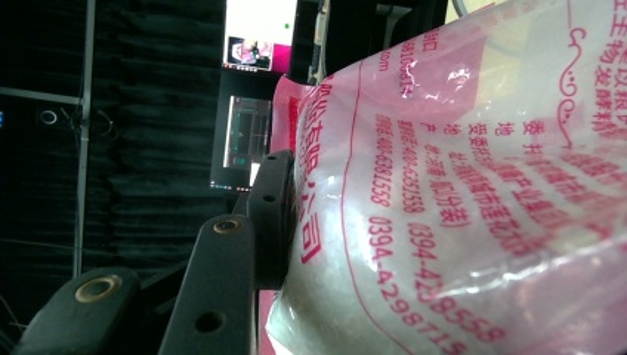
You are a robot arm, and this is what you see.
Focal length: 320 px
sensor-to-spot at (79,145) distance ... 2.35 meters
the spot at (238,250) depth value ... 0.07 meters
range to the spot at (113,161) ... 2.37 meters
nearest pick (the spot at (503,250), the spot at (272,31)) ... The spot at (503,250)
